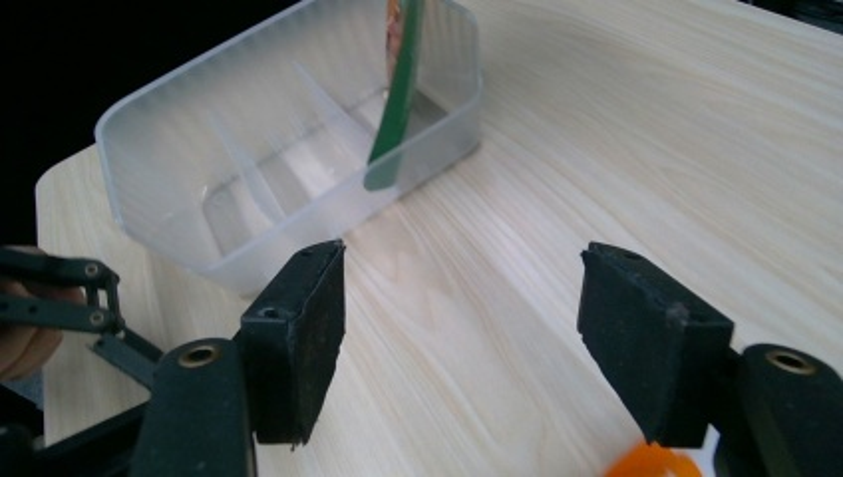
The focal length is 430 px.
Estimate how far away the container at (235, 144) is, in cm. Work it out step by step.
Actual size ≈ 16.3 cm
Opposite edges: (246, 32), (353, 225)
Apparent size = √((353 - 246)² + (225 - 32)²) = 221 px
Distance = focal length × actual size / apparent size = 430 × 16.3 / 221 = 31.7 cm
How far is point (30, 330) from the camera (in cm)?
20.6
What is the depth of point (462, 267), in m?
0.27
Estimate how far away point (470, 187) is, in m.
0.31
